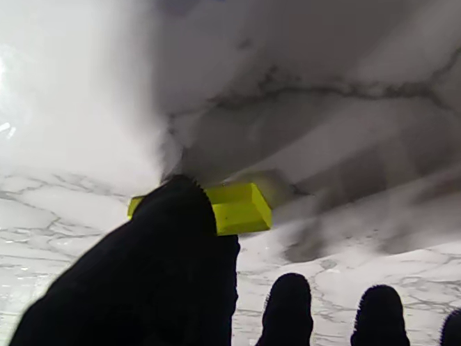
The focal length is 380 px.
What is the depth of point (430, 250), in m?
0.16
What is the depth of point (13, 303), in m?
0.29
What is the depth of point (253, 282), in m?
0.22
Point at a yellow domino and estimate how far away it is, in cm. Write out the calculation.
Location: (243, 214)
Opposite edges: (235, 183), (243, 232)
Apparent size = √((243 − 235)² + (232 − 183)²) = 50 px
Actual size ≈ 1.6 cm
Depth = focal length × actual size ÷ apparent size = 380 × 1.6 ÷ 50 = 12.2 cm
